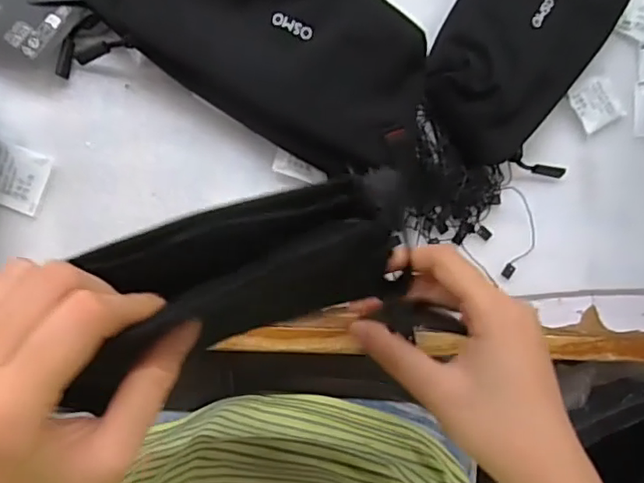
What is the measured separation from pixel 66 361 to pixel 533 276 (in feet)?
1.10

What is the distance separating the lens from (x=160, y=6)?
360 mm

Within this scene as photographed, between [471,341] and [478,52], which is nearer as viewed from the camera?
[471,341]

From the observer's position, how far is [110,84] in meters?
0.39

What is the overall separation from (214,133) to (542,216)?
0.24 m

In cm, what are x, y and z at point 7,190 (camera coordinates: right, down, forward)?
(-20.0, -3.1, 36.5)

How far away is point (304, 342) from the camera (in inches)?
15.43

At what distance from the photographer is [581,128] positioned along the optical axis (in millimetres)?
437

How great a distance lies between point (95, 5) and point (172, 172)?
4.36 inches

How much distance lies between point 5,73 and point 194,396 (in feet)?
0.86

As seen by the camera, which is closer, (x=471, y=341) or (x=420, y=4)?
(x=471, y=341)

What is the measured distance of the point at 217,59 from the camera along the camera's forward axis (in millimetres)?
369

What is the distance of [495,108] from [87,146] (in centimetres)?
27.1

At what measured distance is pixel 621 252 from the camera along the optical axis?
0.44m

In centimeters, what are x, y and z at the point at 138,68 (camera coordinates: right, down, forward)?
(-12.3, -11.4, 39.3)

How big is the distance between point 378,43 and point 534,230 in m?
0.18

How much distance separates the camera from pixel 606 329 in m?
0.43

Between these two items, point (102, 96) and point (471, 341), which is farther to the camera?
point (102, 96)

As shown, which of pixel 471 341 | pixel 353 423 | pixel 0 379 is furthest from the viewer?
pixel 353 423

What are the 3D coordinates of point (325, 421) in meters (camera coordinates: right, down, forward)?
(0.003, 0.138, 0.422)

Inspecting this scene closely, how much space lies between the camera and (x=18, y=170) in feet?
1.21

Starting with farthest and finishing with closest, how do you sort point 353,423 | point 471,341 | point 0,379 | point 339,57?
point 353,423
point 339,57
point 471,341
point 0,379

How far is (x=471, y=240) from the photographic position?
41.3 cm
